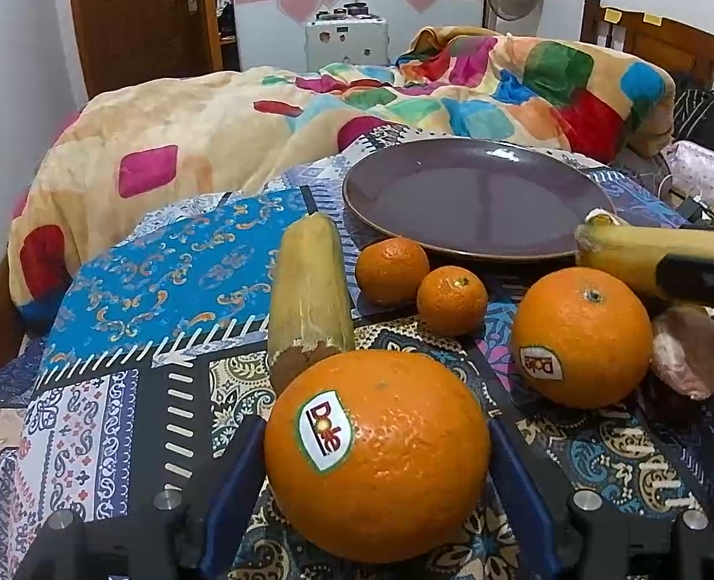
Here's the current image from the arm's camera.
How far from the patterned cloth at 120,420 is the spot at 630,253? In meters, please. 0.242
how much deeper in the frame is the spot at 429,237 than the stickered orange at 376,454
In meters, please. 0.148
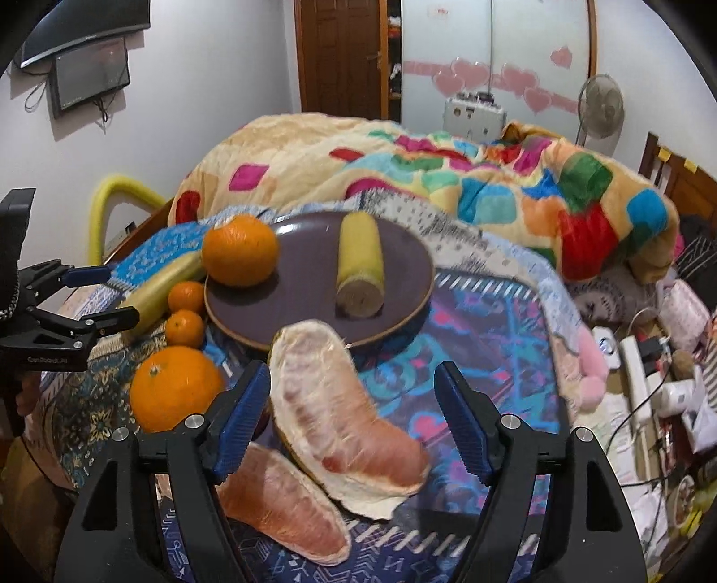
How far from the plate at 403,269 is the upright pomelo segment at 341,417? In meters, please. 0.140
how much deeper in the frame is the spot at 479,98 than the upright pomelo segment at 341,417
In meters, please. 1.093
